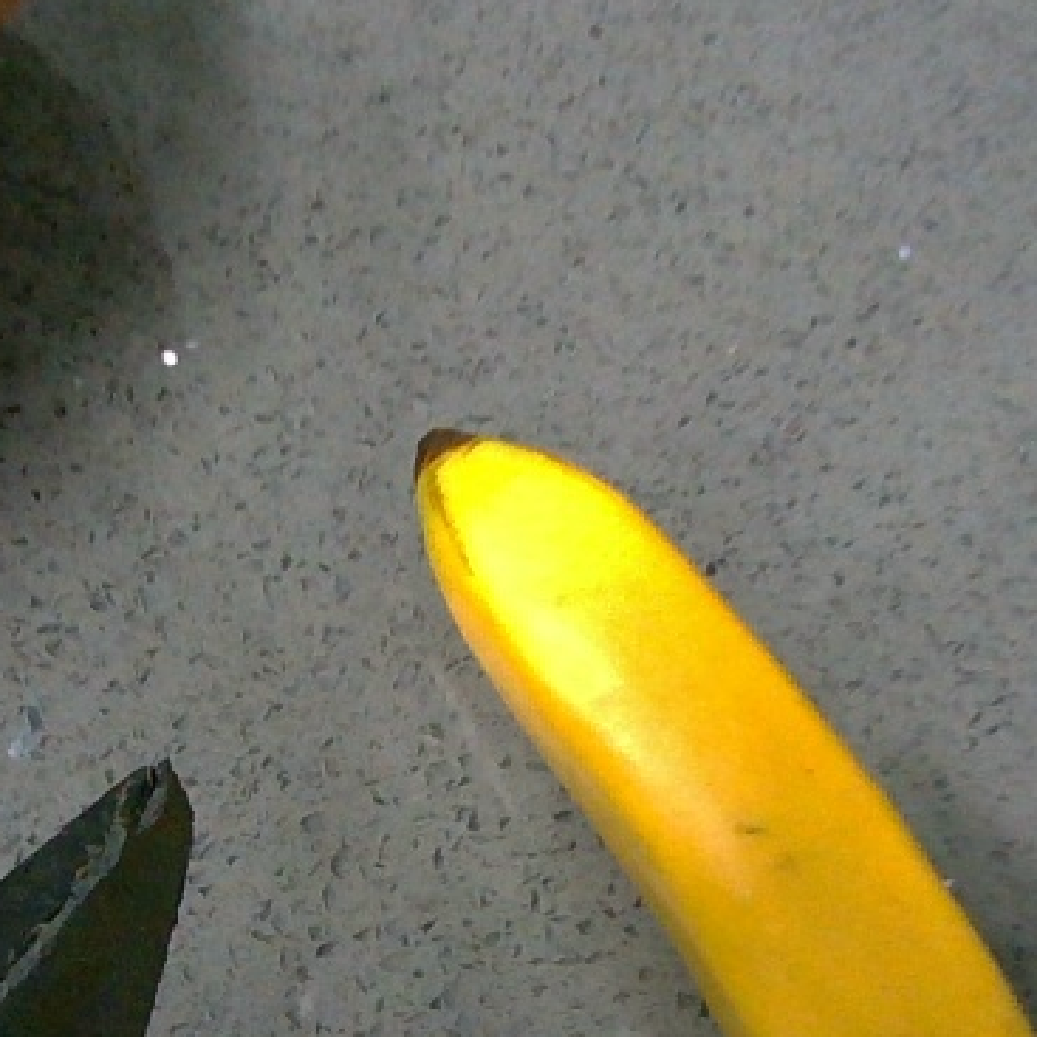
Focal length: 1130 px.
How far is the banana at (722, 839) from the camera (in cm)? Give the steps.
Physical size ≈ 3.3 cm
Opposite edges: (642, 886), (857, 762)
Apparent size = √((857 - 642)² + (886 - 762)²) = 248 px
Depth = focal length · physical size / apparent size = 1130 · 3.3 / 248 = 15.0 cm
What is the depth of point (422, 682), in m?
0.185
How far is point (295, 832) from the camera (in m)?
0.172
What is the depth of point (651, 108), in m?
0.245
